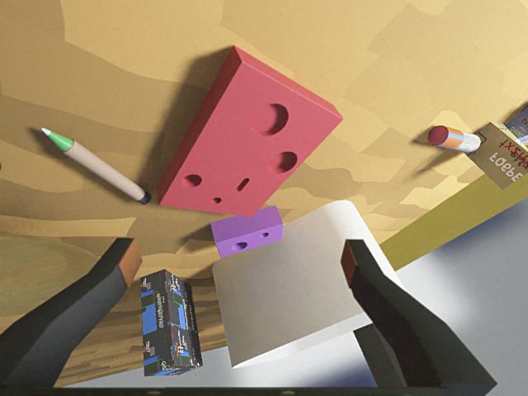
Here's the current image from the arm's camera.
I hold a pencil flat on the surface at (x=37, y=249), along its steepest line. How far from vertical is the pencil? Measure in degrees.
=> 89 deg
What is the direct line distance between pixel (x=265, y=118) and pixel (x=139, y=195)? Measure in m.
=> 0.120 m
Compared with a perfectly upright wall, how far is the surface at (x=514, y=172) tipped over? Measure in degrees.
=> 0 deg
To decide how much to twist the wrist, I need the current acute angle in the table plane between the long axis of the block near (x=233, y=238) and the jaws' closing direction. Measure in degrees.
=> 2 deg
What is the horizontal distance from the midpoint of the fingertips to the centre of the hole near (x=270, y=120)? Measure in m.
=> 0.044 m
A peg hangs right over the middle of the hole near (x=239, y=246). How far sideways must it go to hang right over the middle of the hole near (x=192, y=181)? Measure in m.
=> 0.124 m
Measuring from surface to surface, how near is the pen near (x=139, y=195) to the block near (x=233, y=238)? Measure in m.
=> 0.084 m
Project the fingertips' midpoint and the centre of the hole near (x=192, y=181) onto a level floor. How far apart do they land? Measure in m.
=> 0.043 m
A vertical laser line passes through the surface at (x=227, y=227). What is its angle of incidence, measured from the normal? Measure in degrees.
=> 90 deg
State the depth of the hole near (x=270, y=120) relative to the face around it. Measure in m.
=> 0.006 m
